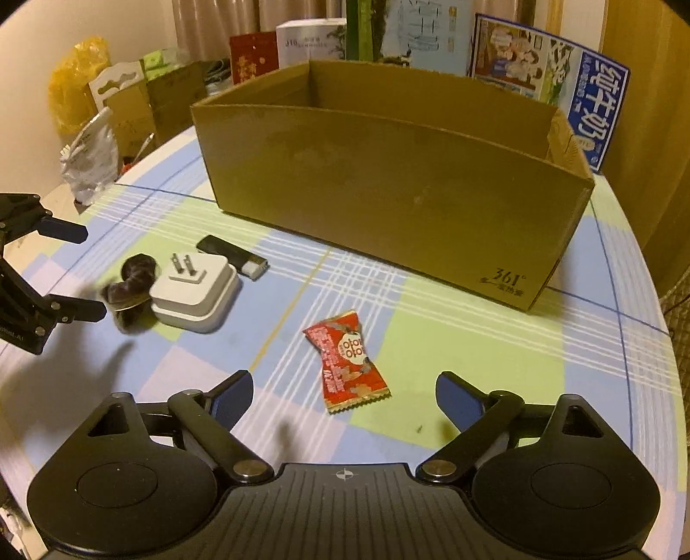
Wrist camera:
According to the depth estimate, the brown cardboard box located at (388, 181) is 21.3 cm from the camera.
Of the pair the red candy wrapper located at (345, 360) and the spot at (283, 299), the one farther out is the spot at (283, 299).
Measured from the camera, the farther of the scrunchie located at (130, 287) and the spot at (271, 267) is the spot at (271, 267).
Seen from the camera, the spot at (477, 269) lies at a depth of 23.3 cm.
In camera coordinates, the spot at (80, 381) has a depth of 19.5 cm.
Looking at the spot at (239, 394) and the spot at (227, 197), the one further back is the spot at (227, 197).
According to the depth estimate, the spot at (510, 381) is 20.1 cm from the camera.
